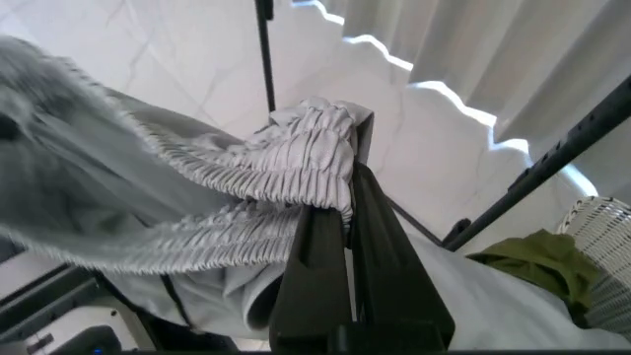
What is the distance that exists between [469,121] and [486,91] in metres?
0.133

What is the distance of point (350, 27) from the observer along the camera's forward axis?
147.6 cm

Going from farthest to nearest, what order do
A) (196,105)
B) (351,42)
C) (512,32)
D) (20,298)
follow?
1. (351,42)
2. (196,105)
3. (512,32)
4. (20,298)

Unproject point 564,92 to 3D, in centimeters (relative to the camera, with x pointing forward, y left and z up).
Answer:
(97.3, -78.1, 26.3)

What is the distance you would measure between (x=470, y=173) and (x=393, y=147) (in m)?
0.290

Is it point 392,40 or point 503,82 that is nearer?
point 503,82

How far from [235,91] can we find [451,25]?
867 mm

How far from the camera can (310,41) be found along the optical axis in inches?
59.52

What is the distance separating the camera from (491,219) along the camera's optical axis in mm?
647

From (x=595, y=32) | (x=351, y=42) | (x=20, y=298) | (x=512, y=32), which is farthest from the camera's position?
(x=351, y=42)

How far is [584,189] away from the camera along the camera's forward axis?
3.620 ft

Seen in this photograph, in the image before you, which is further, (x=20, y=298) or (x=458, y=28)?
(x=458, y=28)

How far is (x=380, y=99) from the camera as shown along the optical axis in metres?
1.328

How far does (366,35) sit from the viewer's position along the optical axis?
1.504 metres

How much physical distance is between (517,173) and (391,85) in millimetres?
599

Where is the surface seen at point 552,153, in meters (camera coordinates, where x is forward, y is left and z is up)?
(0.486, -0.371, 0.036)

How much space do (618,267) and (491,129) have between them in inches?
28.21

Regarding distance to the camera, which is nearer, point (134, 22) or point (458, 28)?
point (458, 28)

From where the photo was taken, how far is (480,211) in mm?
1065

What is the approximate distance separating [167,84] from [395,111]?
3.131 ft

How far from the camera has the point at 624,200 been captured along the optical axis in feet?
3.358

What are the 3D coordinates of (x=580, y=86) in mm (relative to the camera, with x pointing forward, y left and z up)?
(936, -799, 270)

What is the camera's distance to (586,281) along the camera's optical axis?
1.467 feet
